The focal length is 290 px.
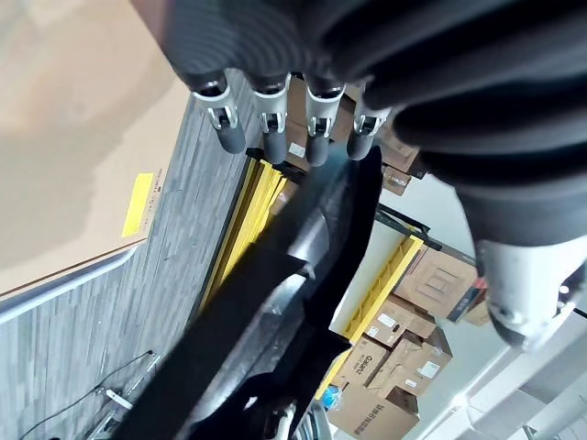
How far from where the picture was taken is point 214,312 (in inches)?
5.72

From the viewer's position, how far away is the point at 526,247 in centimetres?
9.4

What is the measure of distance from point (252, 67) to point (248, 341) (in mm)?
115

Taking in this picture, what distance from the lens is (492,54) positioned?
0.04m

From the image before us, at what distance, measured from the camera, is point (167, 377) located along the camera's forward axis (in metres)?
0.14

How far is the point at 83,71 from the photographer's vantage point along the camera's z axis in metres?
0.27

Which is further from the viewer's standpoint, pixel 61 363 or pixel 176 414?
pixel 61 363

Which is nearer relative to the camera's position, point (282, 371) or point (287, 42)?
point (287, 42)

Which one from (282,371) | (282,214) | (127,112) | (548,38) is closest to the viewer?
(548,38)

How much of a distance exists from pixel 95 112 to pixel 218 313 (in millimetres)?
290

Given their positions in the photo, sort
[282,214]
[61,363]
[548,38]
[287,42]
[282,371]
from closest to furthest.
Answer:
[548,38] → [287,42] → [282,214] → [282,371] → [61,363]

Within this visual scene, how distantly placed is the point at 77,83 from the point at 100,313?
4.771ft

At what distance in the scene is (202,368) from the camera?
0.13 m

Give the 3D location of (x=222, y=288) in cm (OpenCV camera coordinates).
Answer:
(-4.2, 2.8, 15.4)

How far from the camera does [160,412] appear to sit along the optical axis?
0.13 m

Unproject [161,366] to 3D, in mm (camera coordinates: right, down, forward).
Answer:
(-67, 63, 139)

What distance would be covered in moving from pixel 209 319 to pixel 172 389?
0.03 meters

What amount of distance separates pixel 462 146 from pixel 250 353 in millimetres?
195

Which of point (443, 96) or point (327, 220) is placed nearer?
point (443, 96)

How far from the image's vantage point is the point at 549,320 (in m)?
0.14

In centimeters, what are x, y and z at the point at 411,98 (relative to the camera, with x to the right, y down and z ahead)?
(2.3, -2.9, 6.0)

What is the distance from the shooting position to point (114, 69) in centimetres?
29.6

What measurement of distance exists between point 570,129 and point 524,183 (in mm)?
21
